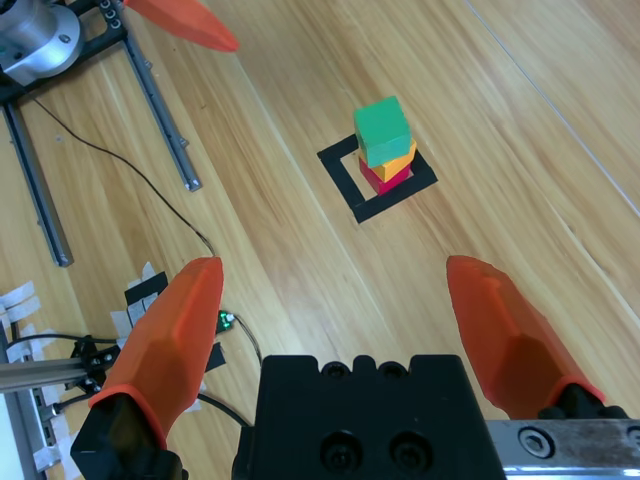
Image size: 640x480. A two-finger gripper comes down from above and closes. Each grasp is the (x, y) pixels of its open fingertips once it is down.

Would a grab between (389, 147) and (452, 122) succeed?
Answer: No

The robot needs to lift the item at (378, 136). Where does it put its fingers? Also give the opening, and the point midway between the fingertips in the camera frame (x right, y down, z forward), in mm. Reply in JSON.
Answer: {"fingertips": [[344, 139], [422, 139]], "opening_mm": 72, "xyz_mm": [59, -102, 367]}

